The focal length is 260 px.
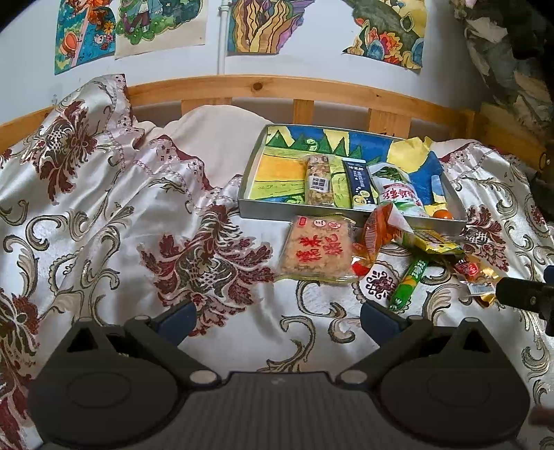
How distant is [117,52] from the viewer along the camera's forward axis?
1.435 feet

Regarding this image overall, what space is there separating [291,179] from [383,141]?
23.6 cm

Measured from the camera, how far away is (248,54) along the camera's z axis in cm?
50.0

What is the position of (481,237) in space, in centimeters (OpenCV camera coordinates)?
(30.5, -0.5, 29.8)

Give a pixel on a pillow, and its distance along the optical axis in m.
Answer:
[215, 138], 0.462 m

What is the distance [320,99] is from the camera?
51.8 centimetres

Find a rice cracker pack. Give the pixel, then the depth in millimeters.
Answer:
(317, 253), 273 millimeters

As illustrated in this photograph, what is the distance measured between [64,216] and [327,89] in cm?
56.3

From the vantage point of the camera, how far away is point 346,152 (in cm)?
48.4

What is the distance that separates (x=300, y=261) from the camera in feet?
0.865

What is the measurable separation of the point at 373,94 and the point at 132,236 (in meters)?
0.576

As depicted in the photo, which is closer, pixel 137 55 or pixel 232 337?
pixel 232 337

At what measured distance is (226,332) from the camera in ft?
0.675

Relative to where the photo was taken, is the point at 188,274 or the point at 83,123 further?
the point at 83,123

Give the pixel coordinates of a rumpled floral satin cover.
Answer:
(104, 225)

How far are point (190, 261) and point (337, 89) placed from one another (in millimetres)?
499

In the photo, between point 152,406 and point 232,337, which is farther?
point 232,337

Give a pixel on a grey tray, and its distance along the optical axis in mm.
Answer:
(263, 211), 351 mm

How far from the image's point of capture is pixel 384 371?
0.196 ft

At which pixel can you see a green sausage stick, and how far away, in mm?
(410, 280), 243 mm

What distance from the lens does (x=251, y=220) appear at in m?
0.355

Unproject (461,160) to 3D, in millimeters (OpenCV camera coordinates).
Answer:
(408, -179, 449)
